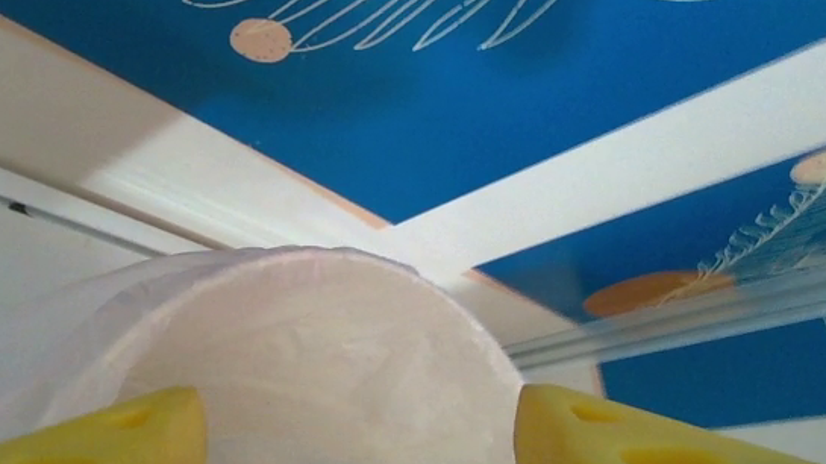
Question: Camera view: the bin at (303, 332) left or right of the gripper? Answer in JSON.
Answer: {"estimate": "left"}

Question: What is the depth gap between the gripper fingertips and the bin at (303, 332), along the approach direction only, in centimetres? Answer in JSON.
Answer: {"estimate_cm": 12.7}

